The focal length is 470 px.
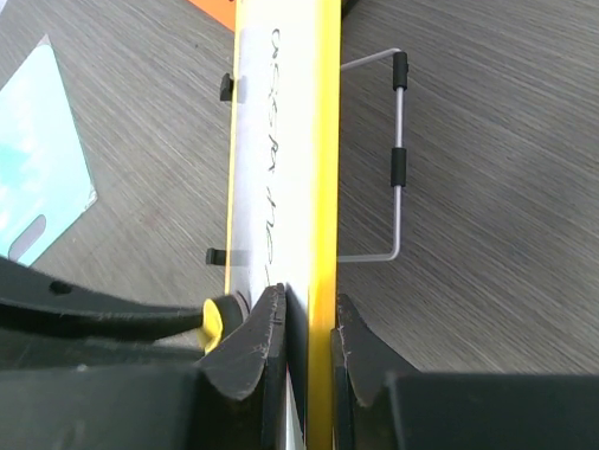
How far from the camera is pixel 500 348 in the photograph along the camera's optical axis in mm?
278

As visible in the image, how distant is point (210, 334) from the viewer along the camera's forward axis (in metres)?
0.222

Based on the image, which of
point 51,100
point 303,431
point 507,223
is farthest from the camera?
point 51,100

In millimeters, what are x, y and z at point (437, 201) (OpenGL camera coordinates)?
(96, 16, -321)

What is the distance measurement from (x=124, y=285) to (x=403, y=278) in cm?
29.2

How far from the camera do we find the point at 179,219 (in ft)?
1.483

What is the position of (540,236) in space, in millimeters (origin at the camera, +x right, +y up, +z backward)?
(150, -7, -281)

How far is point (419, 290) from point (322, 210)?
0.717 ft

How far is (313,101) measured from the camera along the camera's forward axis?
0.119 m

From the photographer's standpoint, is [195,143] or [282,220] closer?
[282,220]

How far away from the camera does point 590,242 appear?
10.45 inches

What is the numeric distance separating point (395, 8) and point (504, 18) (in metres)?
0.088

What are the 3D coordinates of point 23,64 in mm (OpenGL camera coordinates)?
(-397, 230, -692)

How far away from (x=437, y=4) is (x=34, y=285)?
33.2 centimetres

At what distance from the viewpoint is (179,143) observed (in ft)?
1.563

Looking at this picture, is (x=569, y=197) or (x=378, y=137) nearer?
(x=569, y=197)

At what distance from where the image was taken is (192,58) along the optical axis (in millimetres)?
496

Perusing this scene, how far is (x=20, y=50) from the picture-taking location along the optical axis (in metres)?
0.706

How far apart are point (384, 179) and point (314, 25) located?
233 mm

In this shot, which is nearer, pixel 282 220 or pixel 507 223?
pixel 282 220

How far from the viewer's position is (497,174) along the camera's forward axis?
303 mm

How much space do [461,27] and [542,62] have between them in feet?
0.222

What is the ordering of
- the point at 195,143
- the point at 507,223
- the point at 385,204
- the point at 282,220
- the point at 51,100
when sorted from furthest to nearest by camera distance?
the point at 51,100 → the point at 195,143 → the point at 385,204 → the point at 507,223 → the point at 282,220
